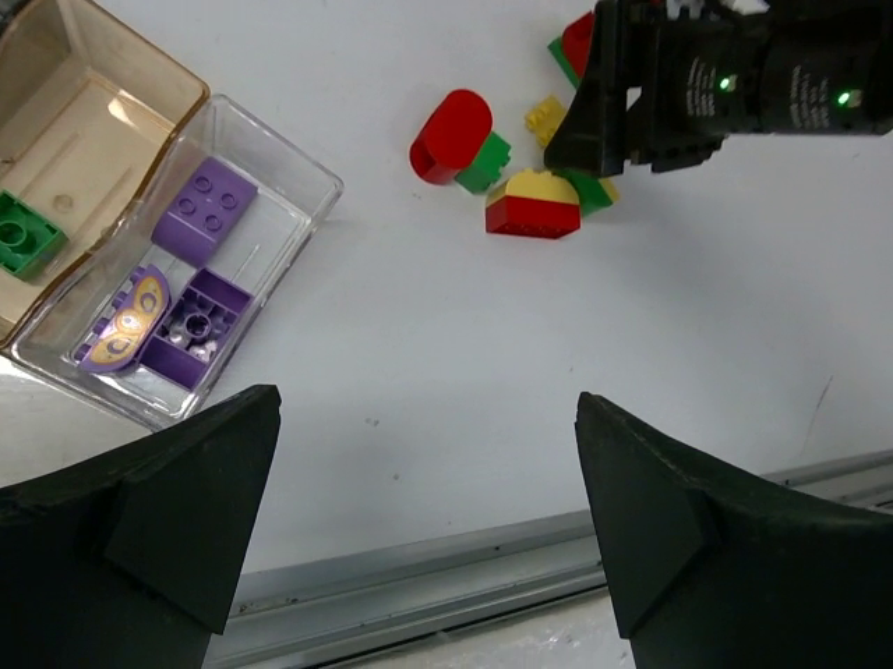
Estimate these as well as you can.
(1) With respect to the green brick located at <24, 230>, is the metal rail located at <461, 572> on the right or the left as seen in the photo?
a. left
b. right
Solution: b.
(2) Can you tell me whether moving the gripper 8 cm forward would leave its fingertips short of the green brick located at <24, 230>?
a. Yes
b. No
Solution: a.
(3) Down or up in the picture: which way must the metal rail located at <461, 572> go to end up at the green brick located at <24, 230>?
a. down
b. up
Solution: b.
